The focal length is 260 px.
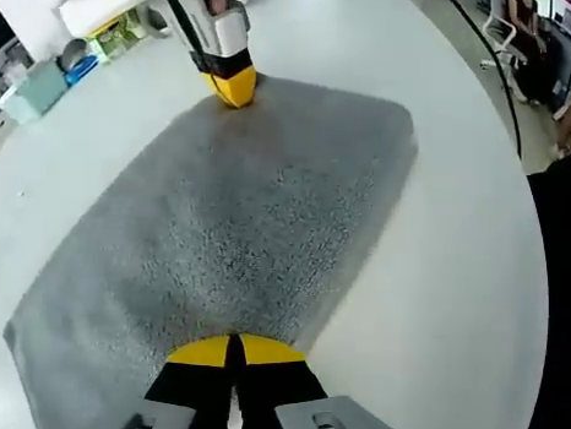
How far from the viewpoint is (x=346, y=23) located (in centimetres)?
31.3

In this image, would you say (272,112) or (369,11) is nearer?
(272,112)

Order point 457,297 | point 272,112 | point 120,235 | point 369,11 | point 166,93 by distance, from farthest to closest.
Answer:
1. point 369,11
2. point 166,93
3. point 272,112
4. point 120,235
5. point 457,297

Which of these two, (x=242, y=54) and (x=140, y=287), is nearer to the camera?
(x=140, y=287)

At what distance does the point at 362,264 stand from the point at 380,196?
44 millimetres

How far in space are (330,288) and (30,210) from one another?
364mm

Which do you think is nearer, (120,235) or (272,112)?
(120,235)

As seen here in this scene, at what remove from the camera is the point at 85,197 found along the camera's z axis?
199mm

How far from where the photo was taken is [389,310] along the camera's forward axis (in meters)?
0.12

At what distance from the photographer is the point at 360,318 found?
0.12 metres

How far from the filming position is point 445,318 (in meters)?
0.11

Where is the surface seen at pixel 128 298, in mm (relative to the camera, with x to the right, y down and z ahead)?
(-88, 48, 122)

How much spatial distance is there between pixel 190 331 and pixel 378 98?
0.22 metres

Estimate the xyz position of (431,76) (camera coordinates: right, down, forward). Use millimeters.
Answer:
(164, -145, 219)

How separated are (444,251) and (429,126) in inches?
4.24

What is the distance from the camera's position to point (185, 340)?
10.9 cm

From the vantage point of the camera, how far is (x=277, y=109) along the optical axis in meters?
0.20

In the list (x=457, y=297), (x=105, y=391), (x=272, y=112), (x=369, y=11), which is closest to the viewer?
(x=105, y=391)

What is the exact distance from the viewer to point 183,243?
0.462ft

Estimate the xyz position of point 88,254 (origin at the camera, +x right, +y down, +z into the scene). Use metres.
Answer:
(-0.135, 0.028, 0.141)

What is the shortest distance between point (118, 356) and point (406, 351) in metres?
0.15

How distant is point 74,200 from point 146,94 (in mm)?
171

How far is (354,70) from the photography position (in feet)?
0.76
